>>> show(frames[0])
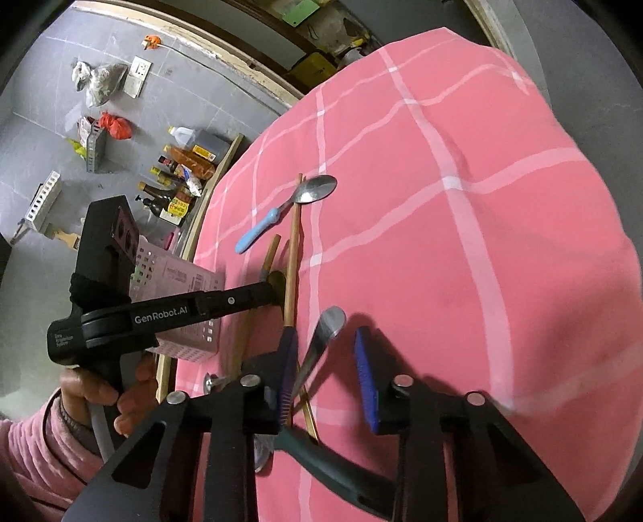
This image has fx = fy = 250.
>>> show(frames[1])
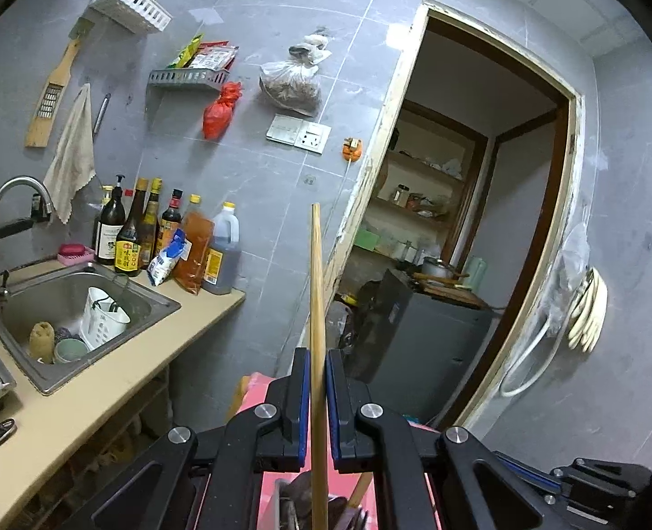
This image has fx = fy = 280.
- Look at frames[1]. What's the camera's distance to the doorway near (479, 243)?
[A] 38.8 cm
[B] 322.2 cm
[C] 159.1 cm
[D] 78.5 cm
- C
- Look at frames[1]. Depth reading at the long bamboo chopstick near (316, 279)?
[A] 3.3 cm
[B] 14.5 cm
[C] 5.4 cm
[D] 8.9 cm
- B
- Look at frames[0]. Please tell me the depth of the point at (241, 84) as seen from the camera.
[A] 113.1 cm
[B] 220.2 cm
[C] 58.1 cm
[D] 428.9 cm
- C
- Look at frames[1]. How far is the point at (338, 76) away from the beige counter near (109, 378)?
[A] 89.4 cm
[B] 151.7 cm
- A
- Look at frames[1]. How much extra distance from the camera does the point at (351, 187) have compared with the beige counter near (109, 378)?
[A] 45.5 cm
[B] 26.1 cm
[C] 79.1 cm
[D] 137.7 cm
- A
